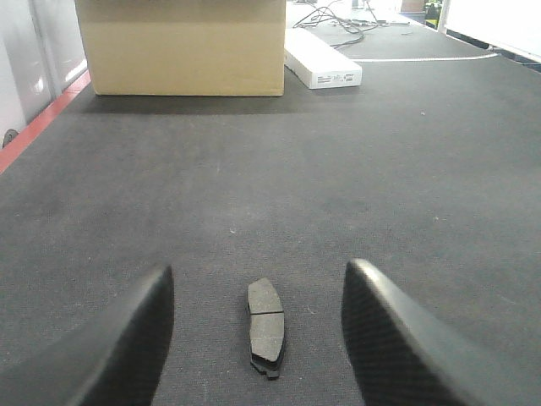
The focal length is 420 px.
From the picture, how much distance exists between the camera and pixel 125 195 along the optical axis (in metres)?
0.617

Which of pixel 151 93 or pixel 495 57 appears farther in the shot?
pixel 495 57

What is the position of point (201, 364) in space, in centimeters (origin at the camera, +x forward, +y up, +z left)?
(37.2, -16.0, 5.2)

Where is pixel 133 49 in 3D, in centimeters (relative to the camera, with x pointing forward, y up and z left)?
(95.3, 30.7, 28.6)

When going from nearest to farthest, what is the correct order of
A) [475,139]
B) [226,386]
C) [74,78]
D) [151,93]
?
[226,386] < [475,139] < [151,93] < [74,78]

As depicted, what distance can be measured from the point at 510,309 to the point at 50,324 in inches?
18.05

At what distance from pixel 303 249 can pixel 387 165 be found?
0.280 meters

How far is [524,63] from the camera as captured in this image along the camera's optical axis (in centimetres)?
131.3

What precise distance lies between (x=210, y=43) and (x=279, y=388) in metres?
0.784

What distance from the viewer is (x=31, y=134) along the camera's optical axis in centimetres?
82.0

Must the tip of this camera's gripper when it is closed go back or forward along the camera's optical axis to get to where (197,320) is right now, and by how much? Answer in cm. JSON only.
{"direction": "forward", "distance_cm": 29.4}

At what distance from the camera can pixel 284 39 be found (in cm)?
95.0

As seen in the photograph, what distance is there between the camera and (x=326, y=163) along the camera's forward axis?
714 millimetres

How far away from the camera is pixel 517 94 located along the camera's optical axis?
1038 mm

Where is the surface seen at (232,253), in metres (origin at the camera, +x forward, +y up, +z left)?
(0.503, -0.083, 0.033)

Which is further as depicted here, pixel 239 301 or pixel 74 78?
pixel 74 78

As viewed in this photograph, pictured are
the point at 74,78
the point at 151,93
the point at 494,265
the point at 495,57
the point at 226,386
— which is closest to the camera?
the point at 226,386

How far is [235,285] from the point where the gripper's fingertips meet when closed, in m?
0.346

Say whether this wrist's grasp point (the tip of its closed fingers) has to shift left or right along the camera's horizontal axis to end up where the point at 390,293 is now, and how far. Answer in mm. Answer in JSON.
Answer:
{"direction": "right", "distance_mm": 30}

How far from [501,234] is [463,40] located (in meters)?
1.396

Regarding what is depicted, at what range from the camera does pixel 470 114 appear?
922 millimetres

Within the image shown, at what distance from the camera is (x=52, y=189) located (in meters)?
0.633

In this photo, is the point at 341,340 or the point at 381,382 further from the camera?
the point at 341,340

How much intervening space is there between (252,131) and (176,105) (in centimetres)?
23.2

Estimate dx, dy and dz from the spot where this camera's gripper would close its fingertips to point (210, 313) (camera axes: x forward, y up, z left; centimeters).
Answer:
(30.2, -10.0, 5.1)

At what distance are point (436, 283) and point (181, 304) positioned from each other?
276 millimetres

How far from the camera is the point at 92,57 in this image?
958 mm
